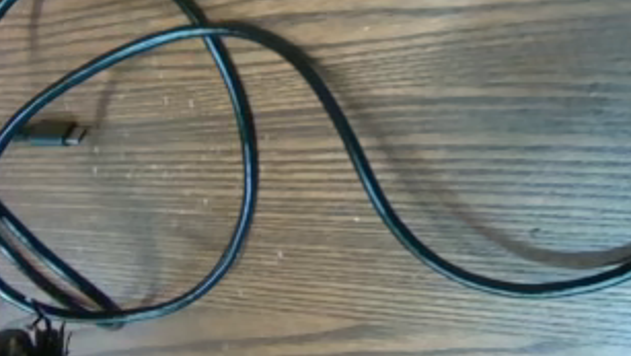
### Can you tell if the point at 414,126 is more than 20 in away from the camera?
No

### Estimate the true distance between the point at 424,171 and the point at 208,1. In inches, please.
3.9

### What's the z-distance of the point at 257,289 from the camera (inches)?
11.5

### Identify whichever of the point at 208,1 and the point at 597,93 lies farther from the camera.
point at 208,1

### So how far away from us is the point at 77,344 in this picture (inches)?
15.0

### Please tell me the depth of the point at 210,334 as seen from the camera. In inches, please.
12.7

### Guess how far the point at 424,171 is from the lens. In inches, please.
9.0

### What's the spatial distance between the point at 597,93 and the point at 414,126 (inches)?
2.4

